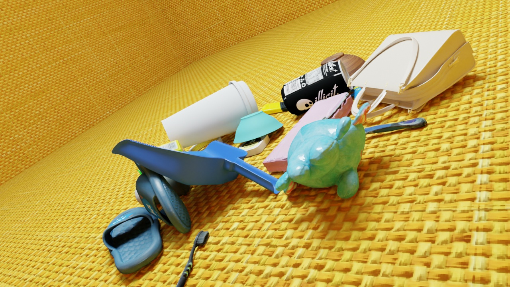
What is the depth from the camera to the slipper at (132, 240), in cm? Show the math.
Edge pixels: (106, 247), (158, 220)
Actual span across the view ≈ 10.3 cm
Span in the image = √((158 - 106)² + (247 - 220)²) = 59 px
Focal length ≈ 370 px
Depth = focal length · actual span / span in the image = 370 · 10.3 / 59 = 64.6 cm
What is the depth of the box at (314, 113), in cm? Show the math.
Edge pixels: (265, 167), (348, 93)
Actual span across the view ≈ 21.4 cm
Span in the image = √((348 - 265)² + (167 - 93)²) = 111 px
Depth = focal length · actual span / span in the image = 370 · 21.4 / 111 = 71.3 cm
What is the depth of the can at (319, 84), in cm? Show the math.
Edge pixels: (283, 103), (348, 72)
Actual span across the view ≈ 16.1 cm
Span in the image = √((348 - 283)² + (103 - 72)²) = 72 px
Depth = focal length · actual span / span in the image = 370 · 16.1 / 72 = 82.7 cm
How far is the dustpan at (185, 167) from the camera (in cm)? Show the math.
Edge pixels: (114, 153), (259, 169)
Actual span across the view ≈ 26.0 cm
Span in the image = √((259 - 114)² + (169 - 153)²) = 146 px
Depth = focal length · actual span / span in the image = 370 · 26.0 / 146 = 65.9 cm
